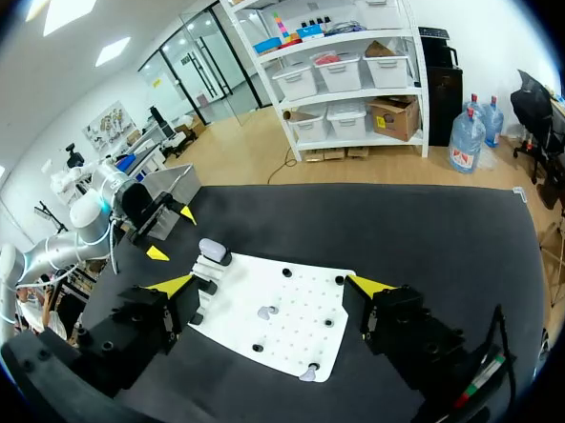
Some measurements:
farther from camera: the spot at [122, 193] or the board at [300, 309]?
It's the spot at [122, 193].
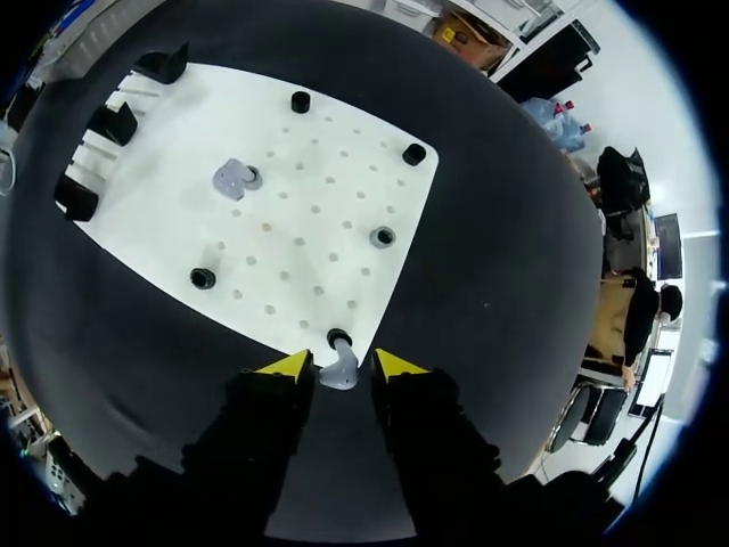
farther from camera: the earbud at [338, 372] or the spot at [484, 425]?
It's the spot at [484, 425].
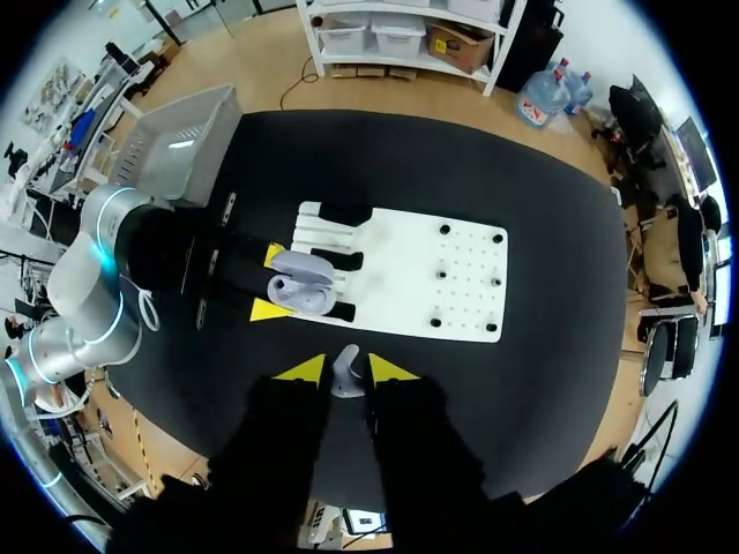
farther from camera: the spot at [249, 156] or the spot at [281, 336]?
It's the spot at [249, 156].
